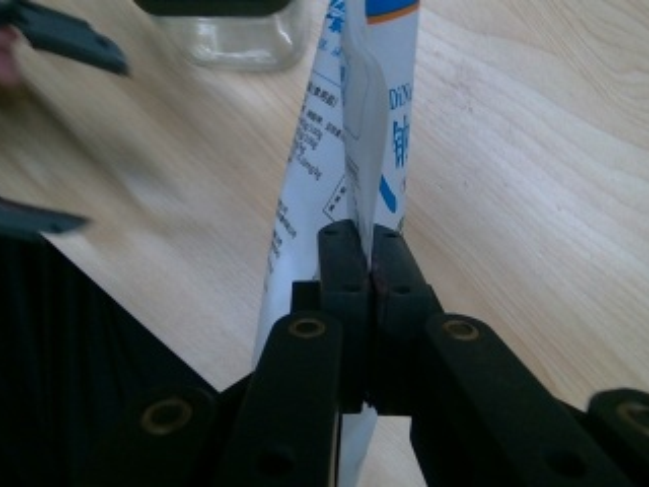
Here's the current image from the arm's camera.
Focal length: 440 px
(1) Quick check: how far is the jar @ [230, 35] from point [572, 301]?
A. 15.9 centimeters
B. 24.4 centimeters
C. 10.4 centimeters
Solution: B. 24.4 centimeters
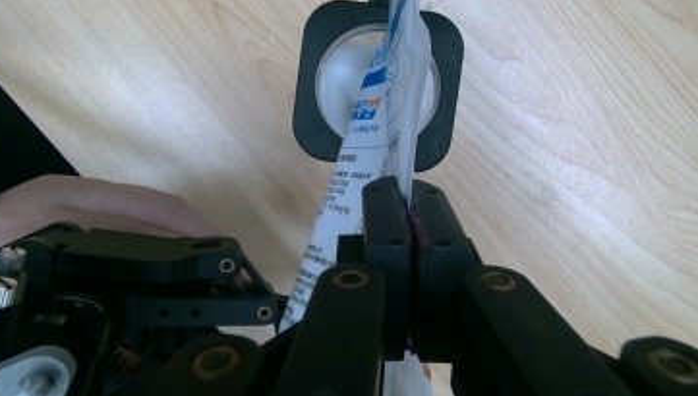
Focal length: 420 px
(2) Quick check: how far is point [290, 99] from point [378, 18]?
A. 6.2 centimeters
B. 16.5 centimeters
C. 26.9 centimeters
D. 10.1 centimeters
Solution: D. 10.1 centimeters
